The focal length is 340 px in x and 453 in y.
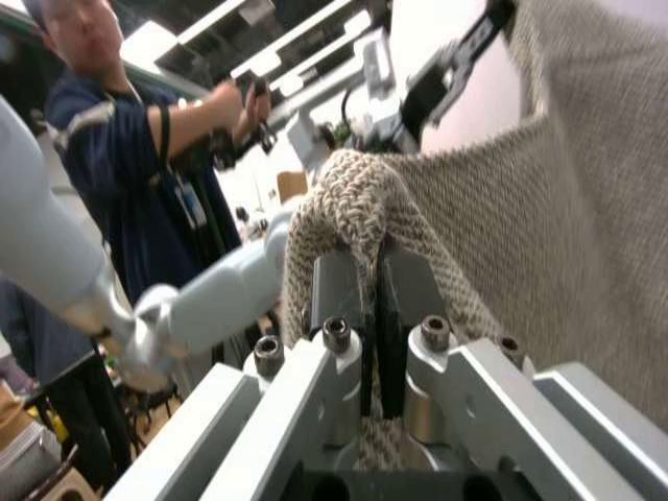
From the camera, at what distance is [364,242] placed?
0.12m
